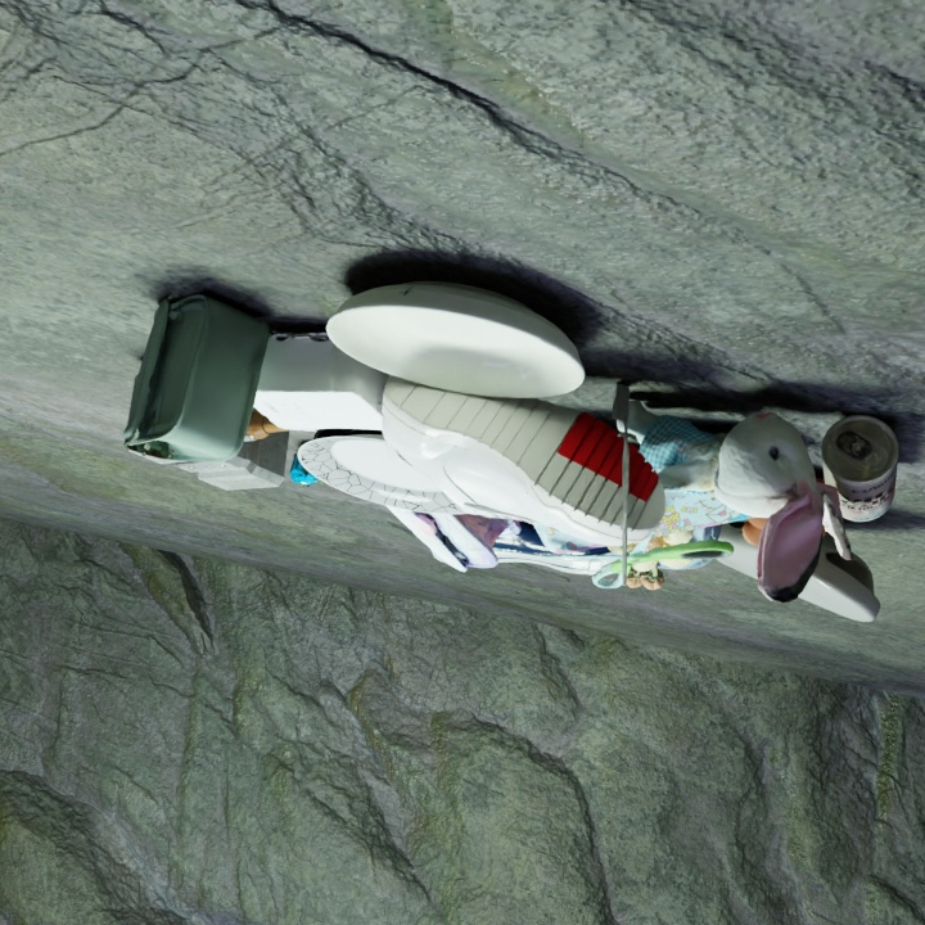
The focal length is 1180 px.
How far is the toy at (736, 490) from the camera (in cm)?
89.5
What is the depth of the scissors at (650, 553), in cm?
104.4
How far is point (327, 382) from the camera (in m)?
0.926
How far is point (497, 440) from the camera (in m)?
0.886
